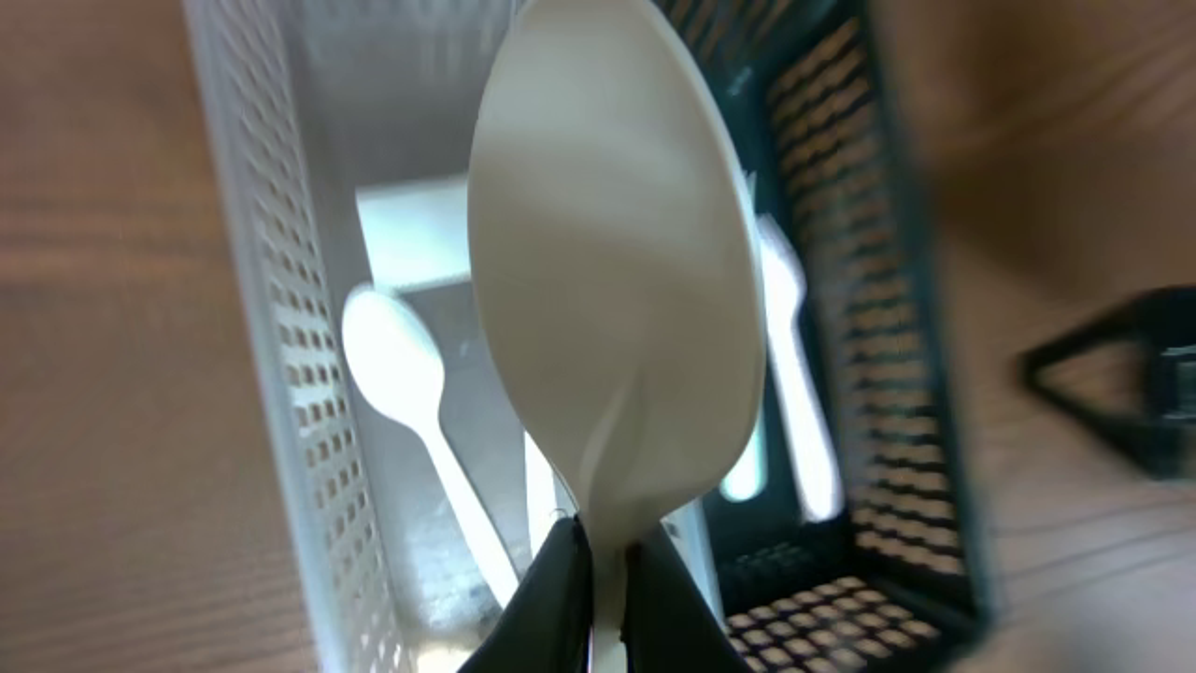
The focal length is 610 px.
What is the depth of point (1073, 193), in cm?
37.8
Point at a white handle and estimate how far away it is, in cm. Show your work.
Pixel: (815, 468)
Endpoints: (783, 339), (827, 519)
Apparent size = sqrt((827 - 783)^2 + (519 - 339)^2) = 185 px
True size ≈ 9.5 cm
Distance from the camera = focal length * true size / apparent size = 610 * 9.5 / 185 = 31.3 cm
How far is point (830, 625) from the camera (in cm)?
27.1
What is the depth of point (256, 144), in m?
0.20
